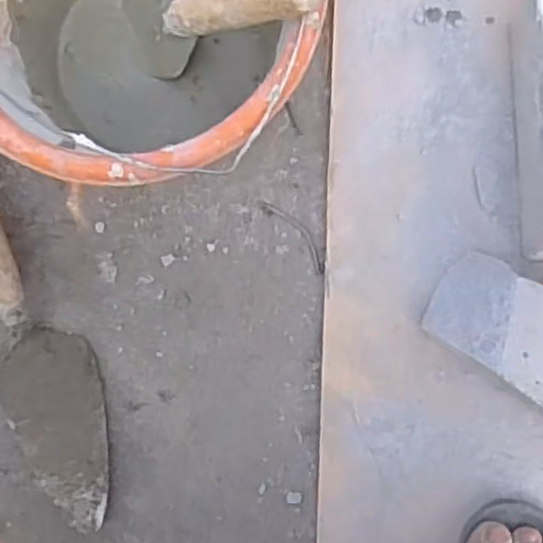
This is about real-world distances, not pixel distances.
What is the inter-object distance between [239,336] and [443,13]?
315 mm

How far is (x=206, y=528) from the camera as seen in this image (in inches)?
22.32

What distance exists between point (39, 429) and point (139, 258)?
0.164m

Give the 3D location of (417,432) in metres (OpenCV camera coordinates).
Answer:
(0.115, 0.127, 0.552)

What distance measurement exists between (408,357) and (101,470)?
0.870 feet

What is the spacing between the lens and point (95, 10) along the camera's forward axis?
598 millimetres

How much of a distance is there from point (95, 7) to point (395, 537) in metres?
0.485

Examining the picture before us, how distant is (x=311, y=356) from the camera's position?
1.907 feet

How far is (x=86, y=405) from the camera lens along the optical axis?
1.902 feet

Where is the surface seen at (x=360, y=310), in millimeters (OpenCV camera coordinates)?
(71, 32, 567)

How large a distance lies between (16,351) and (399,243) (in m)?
0.329

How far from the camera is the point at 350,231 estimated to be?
1.903ft

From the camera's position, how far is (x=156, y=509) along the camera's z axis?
569 mm

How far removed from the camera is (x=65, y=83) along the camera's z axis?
58.3cm

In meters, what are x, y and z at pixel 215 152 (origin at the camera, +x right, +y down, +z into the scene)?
(-0.034, -0.071, 0.437)

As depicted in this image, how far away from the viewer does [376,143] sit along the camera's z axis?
1.936ft

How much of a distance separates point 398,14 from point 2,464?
0.498m

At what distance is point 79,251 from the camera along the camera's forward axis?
606mm
